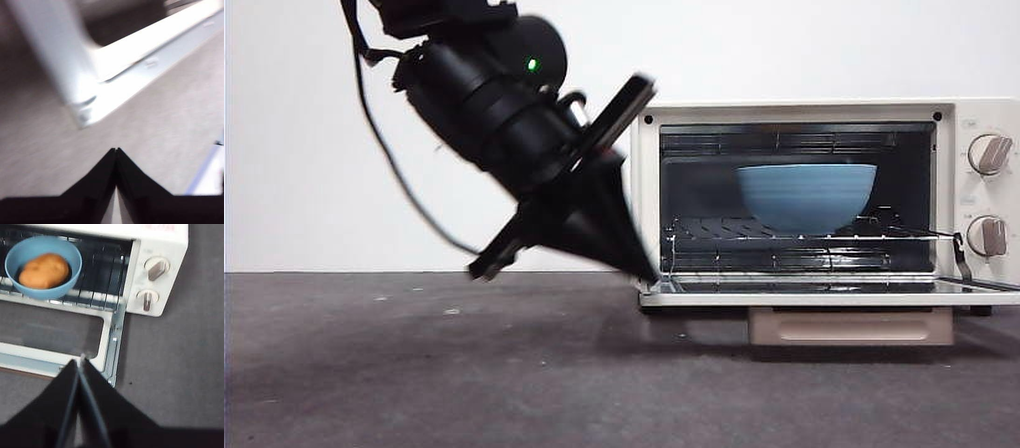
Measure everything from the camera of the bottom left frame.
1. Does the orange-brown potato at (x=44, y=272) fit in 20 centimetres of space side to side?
Yes.
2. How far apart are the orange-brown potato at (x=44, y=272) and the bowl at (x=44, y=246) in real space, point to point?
~6.7 centimetres.
